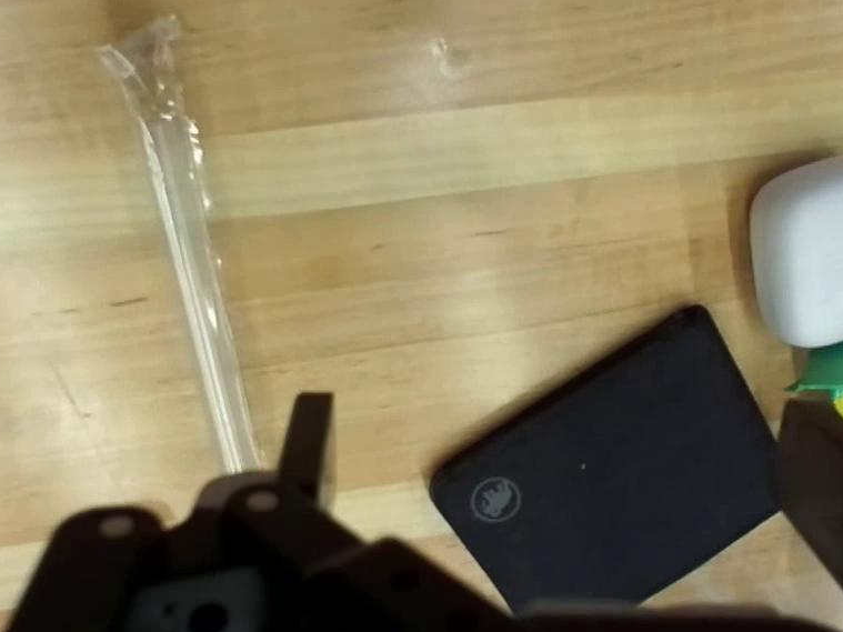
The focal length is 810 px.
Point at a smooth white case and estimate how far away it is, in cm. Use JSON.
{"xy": [831, 208], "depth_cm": 25.6}
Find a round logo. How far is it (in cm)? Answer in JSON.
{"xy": [494, 500], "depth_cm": 29.6}
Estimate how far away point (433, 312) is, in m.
0.279
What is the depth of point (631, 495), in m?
0.301
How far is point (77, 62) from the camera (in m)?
0.233
